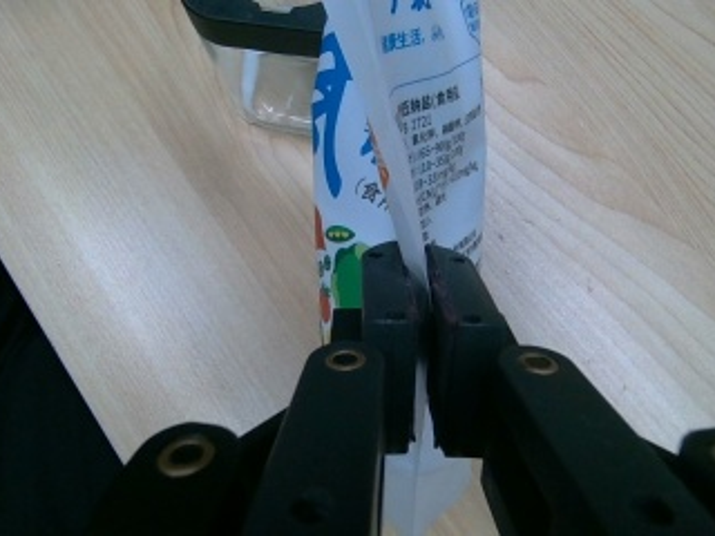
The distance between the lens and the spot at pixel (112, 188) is 9.3 inches.
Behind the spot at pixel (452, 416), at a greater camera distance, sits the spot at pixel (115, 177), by 6.2 inches.
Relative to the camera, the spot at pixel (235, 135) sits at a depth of 9.5 inches.
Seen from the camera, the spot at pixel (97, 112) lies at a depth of 9.7 inches.
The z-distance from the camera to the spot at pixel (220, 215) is 9.2 inches.
